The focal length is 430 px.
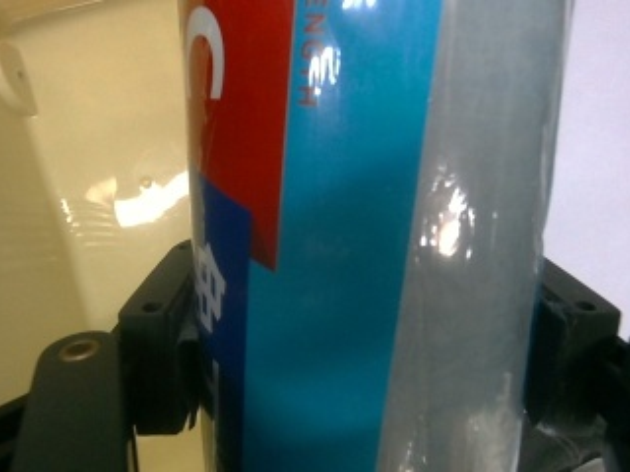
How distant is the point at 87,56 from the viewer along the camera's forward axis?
31.8cm

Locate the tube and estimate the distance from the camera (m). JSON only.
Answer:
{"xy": [367, 236], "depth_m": 0.057}

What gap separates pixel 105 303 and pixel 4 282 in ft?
0.290

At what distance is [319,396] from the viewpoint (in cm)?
6.1

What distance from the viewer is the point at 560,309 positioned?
72 millimetres

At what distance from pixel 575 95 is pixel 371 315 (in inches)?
16.62

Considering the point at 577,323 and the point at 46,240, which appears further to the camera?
the point at 46,240

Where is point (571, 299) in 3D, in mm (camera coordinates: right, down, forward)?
(44, 11, 73)

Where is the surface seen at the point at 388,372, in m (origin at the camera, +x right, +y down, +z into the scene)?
(0.011, 0.020, 0.061)

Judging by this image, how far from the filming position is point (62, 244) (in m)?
0.311

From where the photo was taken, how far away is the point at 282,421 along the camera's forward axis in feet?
0.205

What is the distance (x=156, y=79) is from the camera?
32.7cm

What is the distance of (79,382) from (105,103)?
31.7 cm

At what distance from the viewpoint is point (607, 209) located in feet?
1.294

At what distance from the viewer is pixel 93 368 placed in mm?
61

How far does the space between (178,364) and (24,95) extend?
1.069 ft

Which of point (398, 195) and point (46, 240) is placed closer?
point (398, 195)

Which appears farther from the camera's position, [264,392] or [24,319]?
[24,319]
